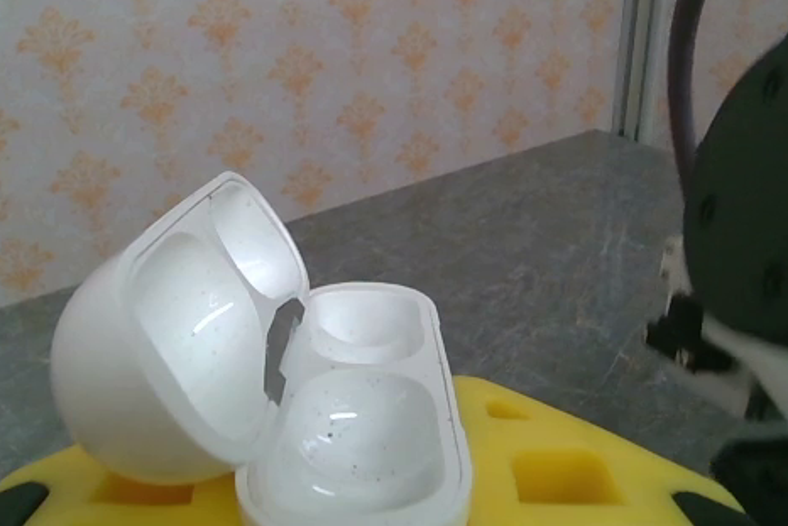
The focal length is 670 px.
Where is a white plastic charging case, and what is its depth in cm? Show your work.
Location: (185, 386)
Opposite edges: (95, 271), (467, 511)
Size in the image = √((467 − 95)² + (511 − 271)²) = 443 px
Physical size ≈ 3.8 cm
Depth = focal length × physical size / size in the image = 670 × 3.8 / 443 = 5.7 cm
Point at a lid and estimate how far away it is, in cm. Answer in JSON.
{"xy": [205, 281], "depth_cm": 7.1}
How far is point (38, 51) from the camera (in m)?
0.54
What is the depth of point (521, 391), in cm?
45.6
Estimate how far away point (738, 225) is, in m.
0.12
